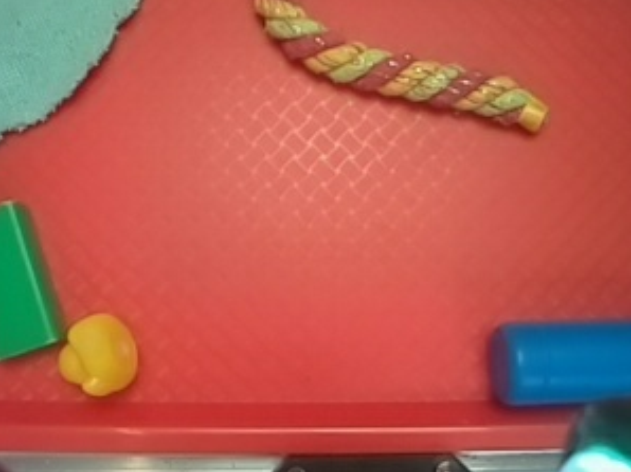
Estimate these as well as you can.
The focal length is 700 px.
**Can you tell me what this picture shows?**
It shows a red surface holding a twisted multicolored object, a small yellow toy, a green block, a blue cylinder-like object and a piece of teal cloth.

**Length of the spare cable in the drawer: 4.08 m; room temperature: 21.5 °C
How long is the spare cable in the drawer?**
4.08 m

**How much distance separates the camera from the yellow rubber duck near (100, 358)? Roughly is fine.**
The scene depth at the yellow rubber duck near (100, 358) is 11 inches.

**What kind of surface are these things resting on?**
They are on a red surface with a woven-looking texture and a raised edge.

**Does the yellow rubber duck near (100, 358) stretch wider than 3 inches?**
no

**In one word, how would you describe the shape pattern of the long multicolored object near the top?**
Twisted

